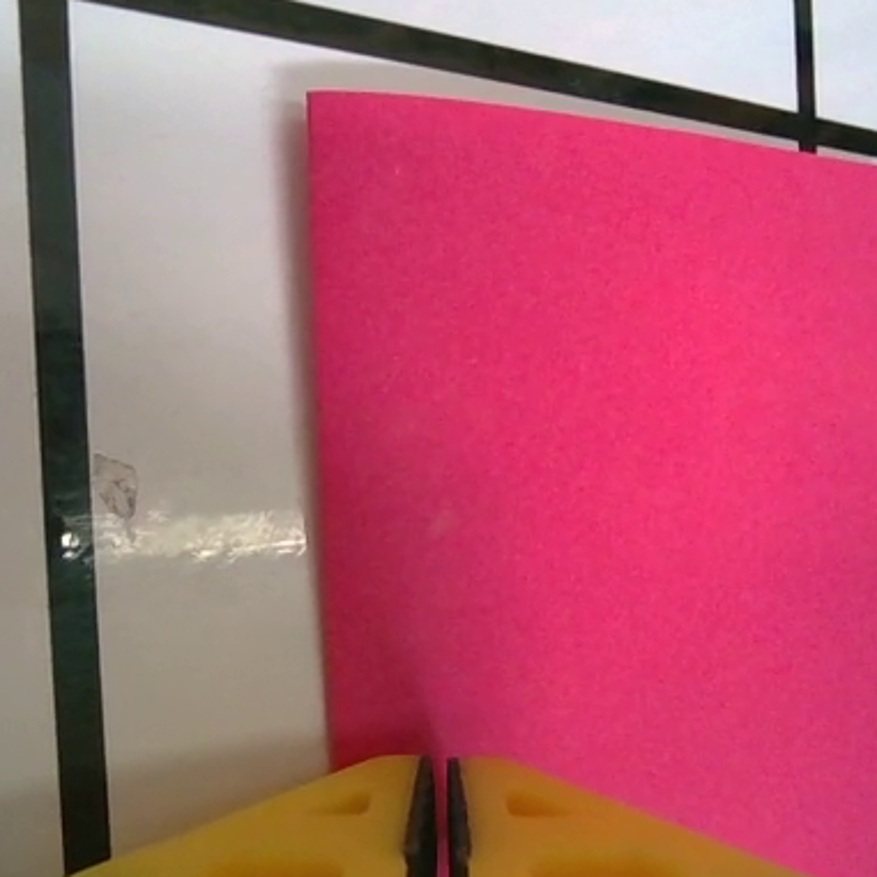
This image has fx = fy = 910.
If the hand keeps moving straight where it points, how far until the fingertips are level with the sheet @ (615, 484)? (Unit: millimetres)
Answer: 28 millimetres
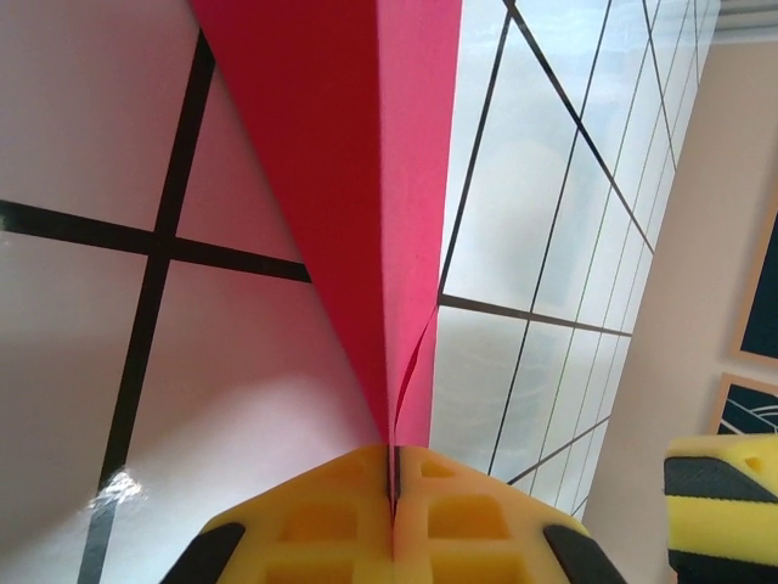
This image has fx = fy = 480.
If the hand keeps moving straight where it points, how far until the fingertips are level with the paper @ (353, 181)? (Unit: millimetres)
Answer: 27 millimetres
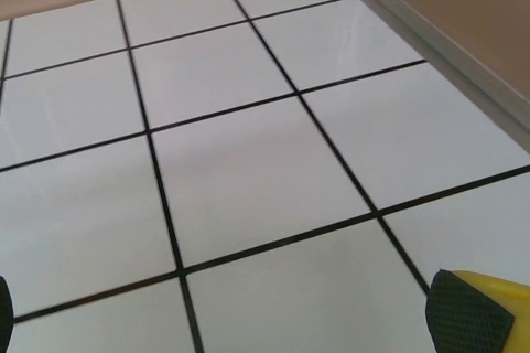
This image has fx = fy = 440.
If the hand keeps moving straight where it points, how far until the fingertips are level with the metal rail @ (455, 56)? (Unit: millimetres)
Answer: 224 millimetres
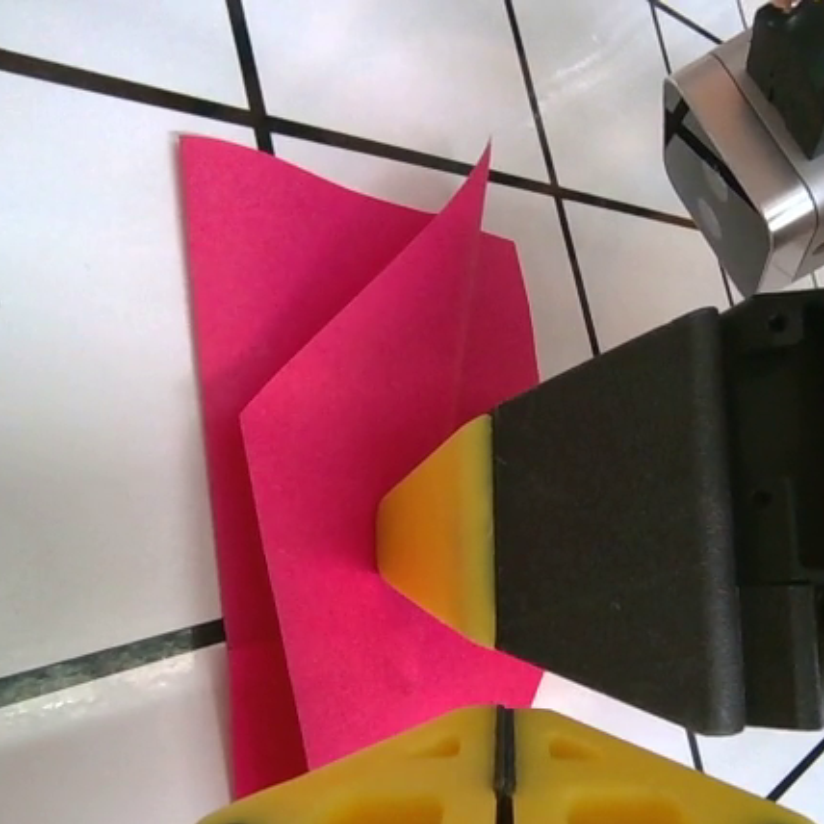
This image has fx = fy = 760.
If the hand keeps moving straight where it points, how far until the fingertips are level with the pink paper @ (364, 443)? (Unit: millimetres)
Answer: 74 millimetres
